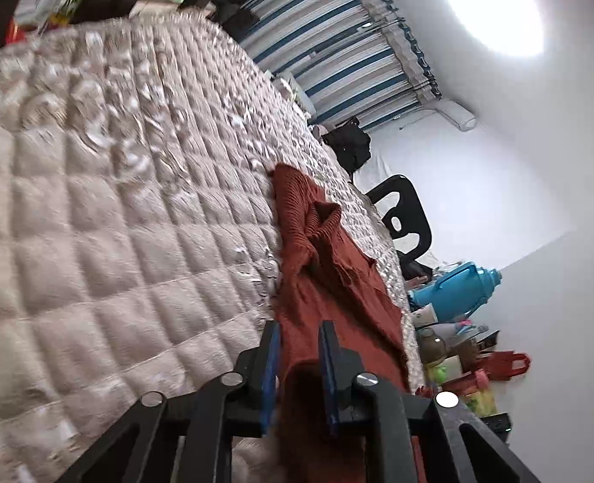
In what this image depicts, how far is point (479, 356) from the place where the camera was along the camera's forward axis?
0.754 meters

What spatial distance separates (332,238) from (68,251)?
21.7 cm

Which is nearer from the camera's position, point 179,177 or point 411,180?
point 179,177

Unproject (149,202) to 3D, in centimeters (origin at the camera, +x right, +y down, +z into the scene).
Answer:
(-7.8, -2.2, 12.4)

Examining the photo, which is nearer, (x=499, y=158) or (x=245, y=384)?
(x=245, y=384)

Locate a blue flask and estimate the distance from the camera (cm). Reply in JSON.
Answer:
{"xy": [457, 285], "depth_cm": 81.2}

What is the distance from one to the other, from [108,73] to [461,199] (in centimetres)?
308.0

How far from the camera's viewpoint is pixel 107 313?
0.082m

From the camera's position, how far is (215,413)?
60 mm

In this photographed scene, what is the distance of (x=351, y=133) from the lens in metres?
3.207

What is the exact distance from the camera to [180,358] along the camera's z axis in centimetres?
10.2

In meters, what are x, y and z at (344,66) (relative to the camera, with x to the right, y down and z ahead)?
(0.731, -2.760, 3.458)

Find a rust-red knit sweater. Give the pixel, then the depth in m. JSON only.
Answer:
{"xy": [323, 259], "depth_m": 0.240}

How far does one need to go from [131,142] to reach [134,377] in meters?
0.125

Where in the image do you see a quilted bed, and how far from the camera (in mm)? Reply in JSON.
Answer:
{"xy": [98, 229], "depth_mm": 92}

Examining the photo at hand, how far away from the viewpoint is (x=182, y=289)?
121 millimetres

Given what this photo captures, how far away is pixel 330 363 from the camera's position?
8.9 cm

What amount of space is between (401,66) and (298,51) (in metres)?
1.645

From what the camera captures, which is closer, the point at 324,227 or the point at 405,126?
the point at 324,227

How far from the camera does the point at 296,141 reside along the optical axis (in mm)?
445
